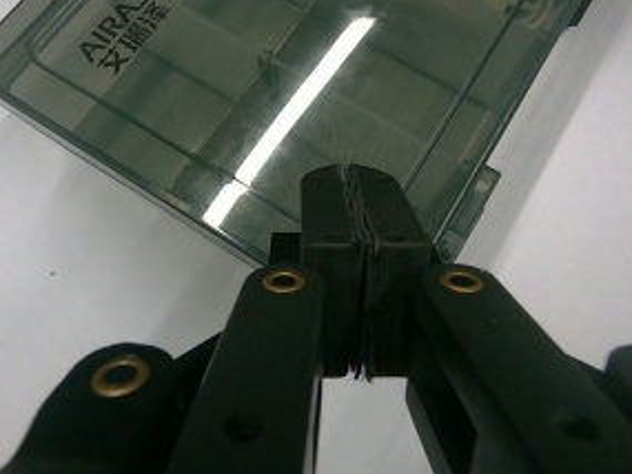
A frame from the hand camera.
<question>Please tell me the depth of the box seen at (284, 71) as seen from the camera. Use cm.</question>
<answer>That's 13.6 centimetres.</answer>
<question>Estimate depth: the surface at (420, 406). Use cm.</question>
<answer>Maybe 8.0 centimetres.</answer>
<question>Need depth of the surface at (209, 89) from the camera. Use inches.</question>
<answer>Roughly 5.2 inches.</answer>
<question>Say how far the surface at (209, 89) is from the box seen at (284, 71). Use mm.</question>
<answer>Roughly 22 millimetres in a straight line.</answer>
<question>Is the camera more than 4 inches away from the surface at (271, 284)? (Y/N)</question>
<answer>N</answer>
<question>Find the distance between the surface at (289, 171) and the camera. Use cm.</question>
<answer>Maybe 12.7 centimetres.</answer>
